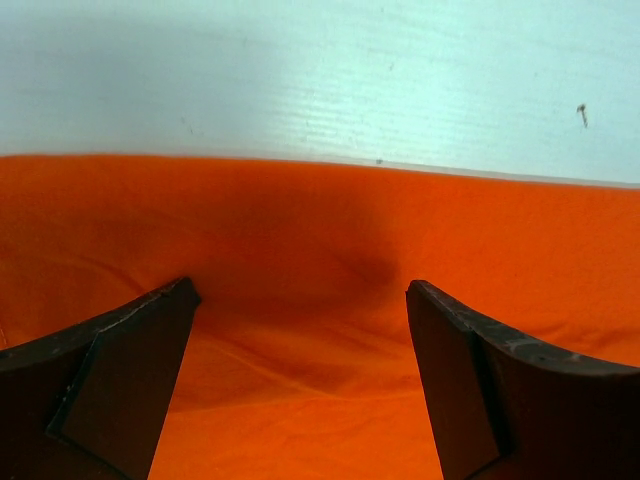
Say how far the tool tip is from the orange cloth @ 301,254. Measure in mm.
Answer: approximately 13 millimetres
